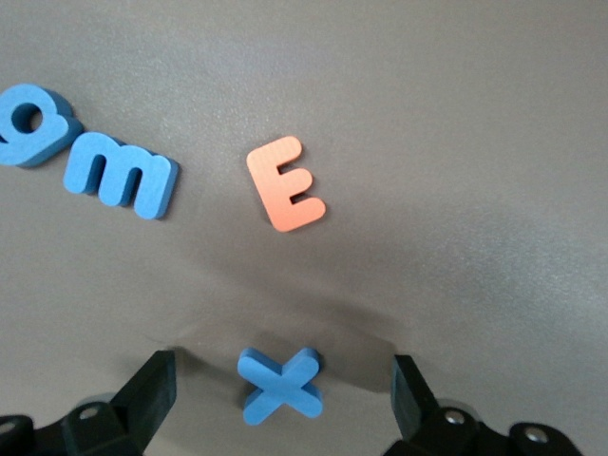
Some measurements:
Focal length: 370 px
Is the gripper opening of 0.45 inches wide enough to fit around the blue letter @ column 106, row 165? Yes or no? No
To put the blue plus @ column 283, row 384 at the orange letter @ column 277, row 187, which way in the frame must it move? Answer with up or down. Up
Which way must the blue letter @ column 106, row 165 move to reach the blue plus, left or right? Right
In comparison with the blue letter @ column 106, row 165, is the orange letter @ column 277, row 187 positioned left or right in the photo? Right
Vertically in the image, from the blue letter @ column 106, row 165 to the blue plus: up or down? Down
